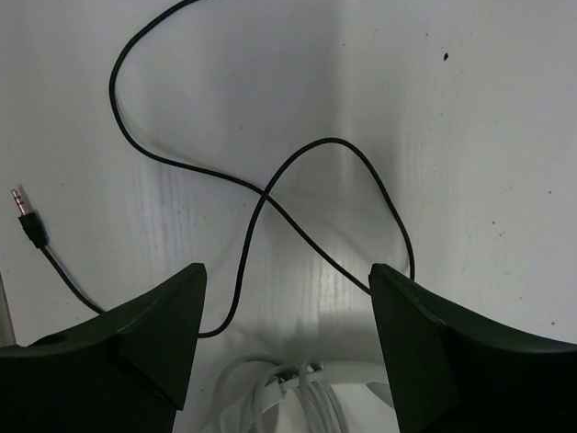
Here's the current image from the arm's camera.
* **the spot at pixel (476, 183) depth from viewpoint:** 0.188 m
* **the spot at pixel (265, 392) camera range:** 0.185 m
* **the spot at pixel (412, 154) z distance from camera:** 0.186 m
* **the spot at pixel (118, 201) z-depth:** 0.199 m
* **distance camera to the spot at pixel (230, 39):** 0.178 m
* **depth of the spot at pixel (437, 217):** 0.193 m
